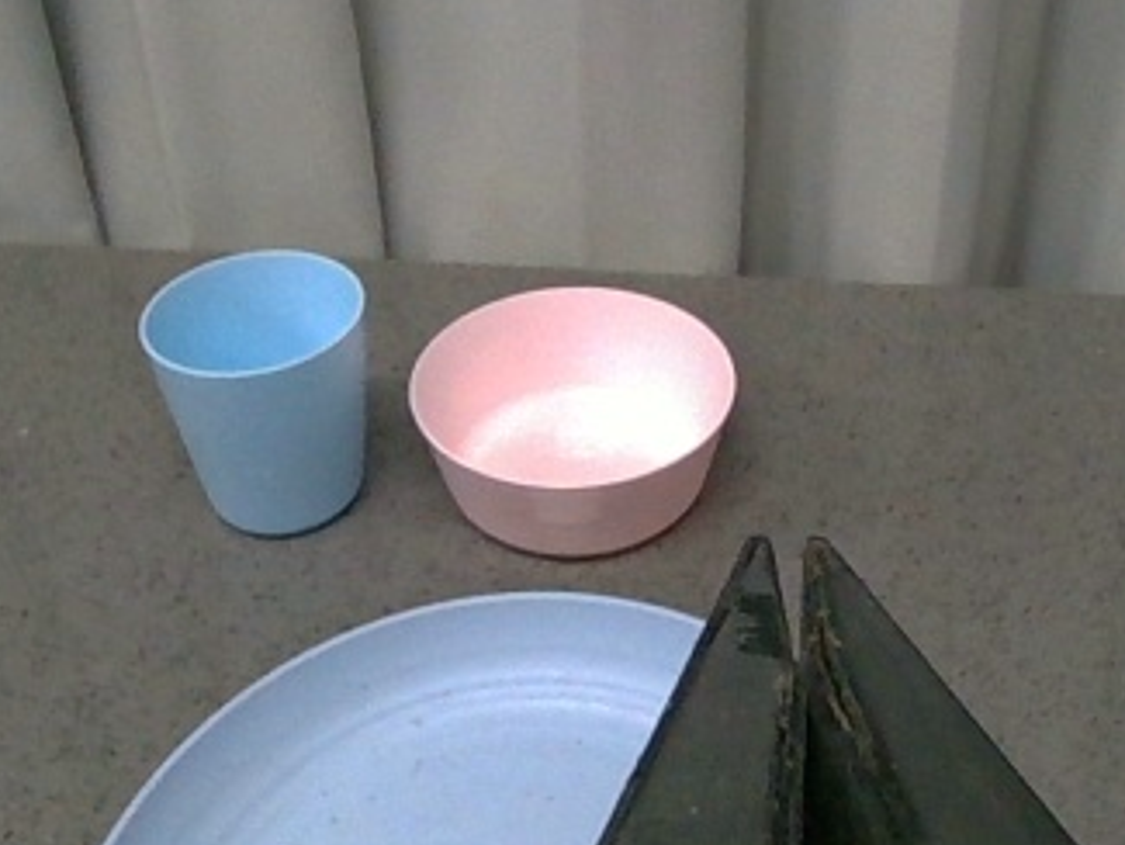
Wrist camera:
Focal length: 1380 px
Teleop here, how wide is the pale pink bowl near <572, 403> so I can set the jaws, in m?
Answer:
0.112m
